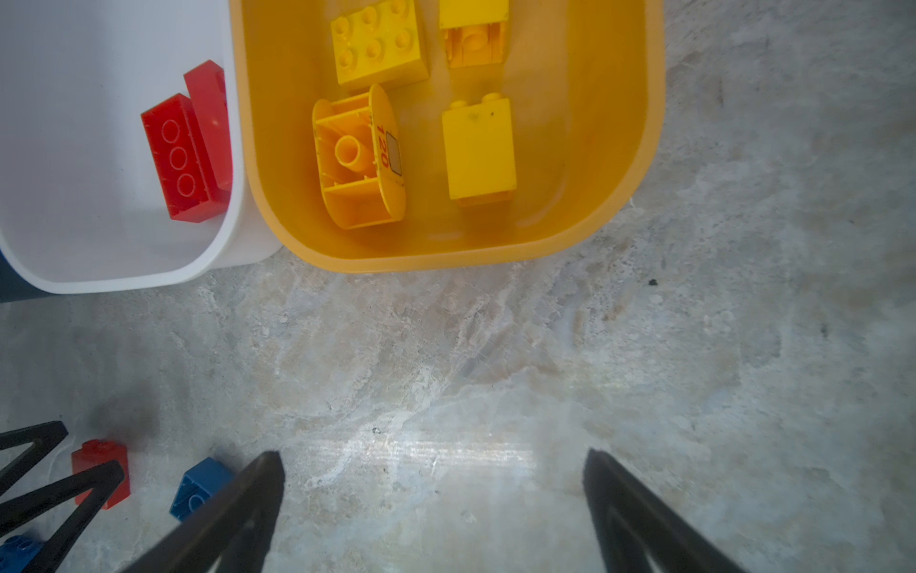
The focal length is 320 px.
**Question:** If the picture were gradually cropped from its right side, which of the blue lego at pixel <208, 476> or the yellow lego at pixel <379, 54> would survive longer?
**Answer:** the blue lego

**Question:** Splitting the picture with one vertical line so the yellow lego at pixel <379, 54> and the blue lego at pixel <208, 476> land on different sides, which side gets the yellow lego at pixel <379, 54>: right or left?
**Answer:** right

